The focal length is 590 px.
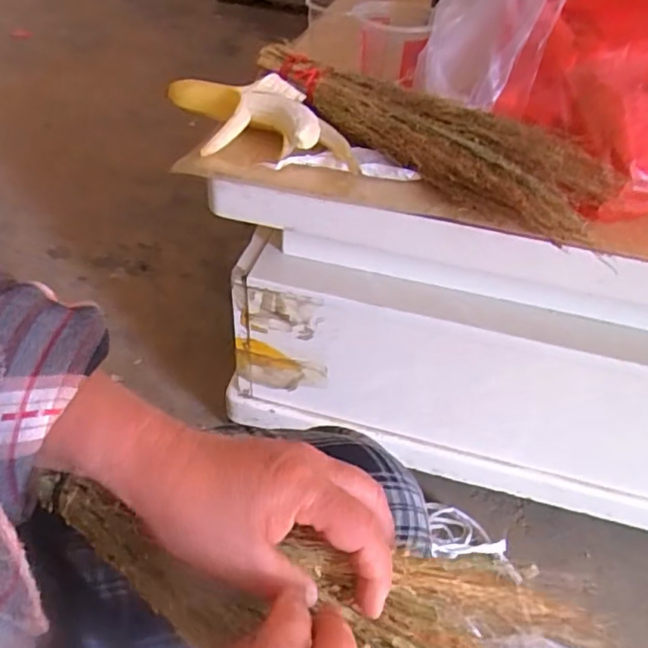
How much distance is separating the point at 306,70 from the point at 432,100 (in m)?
0.141

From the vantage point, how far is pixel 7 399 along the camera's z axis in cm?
26.1

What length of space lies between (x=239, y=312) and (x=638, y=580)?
592 mm

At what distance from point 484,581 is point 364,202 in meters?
0.325

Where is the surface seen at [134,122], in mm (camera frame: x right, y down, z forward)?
(-494, -526, 1539)

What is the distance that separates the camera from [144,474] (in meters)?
0.255

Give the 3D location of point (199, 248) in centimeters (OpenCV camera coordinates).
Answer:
(-24.6, -15.0, 116.8)

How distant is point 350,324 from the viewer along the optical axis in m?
0.625

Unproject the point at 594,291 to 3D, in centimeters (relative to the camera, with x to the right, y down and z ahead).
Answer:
(23.7, -2.9, 51.7)

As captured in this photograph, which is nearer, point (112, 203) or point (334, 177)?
point (334, 177)

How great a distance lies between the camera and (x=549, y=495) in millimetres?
718

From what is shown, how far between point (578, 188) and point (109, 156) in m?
1.283

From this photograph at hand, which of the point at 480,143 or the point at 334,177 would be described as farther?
the point at 334,177

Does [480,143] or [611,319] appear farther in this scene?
[611,319]

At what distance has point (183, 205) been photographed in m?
1.262

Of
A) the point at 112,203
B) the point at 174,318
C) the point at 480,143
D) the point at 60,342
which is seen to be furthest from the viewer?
the point at 112,203

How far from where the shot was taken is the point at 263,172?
508 millimetres

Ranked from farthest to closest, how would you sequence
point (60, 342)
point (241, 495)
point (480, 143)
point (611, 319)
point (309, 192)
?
point (611, 319), point (309, 192), point (480, 143), point (60, 342), point (241, 495)

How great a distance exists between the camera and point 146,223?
1.218 m

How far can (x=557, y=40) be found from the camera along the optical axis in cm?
46.5

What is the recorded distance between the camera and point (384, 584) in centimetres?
26.3

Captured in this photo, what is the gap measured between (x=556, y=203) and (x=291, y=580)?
31.4 centimetres

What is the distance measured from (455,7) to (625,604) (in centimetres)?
69.3
